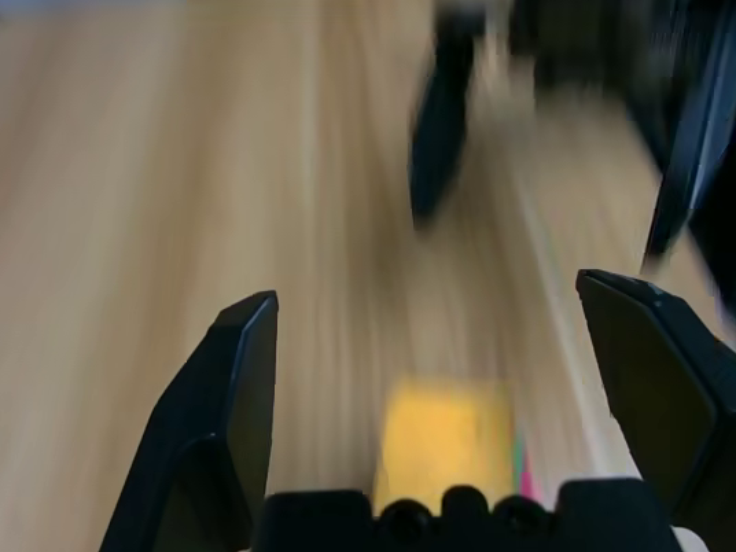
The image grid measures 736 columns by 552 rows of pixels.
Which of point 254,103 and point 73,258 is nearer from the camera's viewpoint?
point 73,258

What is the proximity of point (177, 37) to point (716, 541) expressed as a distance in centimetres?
60.2

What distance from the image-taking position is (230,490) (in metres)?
0.082

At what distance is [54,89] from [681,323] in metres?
0.576

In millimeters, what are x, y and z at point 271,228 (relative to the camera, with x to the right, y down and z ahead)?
(-68, -33, 384)

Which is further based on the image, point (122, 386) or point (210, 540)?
point (122, 386)

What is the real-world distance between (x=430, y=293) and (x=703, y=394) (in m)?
0.261

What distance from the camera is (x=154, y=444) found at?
7.7 centimetres

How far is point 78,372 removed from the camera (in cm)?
32.6

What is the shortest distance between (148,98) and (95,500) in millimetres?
355

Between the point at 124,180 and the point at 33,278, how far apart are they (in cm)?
10.2

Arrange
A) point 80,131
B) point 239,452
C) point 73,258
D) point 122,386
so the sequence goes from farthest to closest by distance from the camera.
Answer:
point 80,131, point 73,258, point 122,386, point 239,452

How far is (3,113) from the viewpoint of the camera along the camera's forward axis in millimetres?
491

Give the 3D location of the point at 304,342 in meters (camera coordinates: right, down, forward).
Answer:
(-0.038, 0.040, 0.327)

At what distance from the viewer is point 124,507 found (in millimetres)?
68

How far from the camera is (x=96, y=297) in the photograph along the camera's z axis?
1.177 ft

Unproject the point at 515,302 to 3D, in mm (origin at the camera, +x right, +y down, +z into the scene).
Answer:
(90, 16, 331)

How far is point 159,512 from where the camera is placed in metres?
0.067

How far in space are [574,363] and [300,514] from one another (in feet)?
0.892

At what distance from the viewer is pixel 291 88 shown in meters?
0.480

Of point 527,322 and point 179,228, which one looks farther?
point 179,228

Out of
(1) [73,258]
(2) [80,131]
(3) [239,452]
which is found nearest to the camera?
(3) [239,452]

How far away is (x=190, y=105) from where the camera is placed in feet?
1.567
